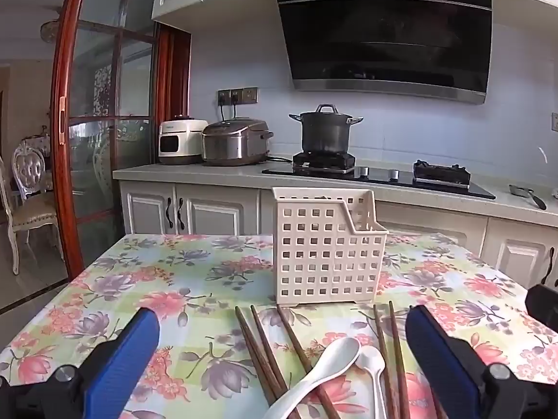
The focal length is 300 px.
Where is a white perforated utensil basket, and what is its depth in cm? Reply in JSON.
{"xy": [328, 236], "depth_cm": 36.7}
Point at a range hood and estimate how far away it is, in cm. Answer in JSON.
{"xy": [366, 22], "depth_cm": 98.9}
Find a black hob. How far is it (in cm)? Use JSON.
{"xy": [395, 179], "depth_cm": 90.7}
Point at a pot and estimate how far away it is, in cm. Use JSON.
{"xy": [325, 131], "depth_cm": 107.7}
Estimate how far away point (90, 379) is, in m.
0.063
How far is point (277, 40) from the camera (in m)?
1.382
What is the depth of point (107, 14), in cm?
108.3
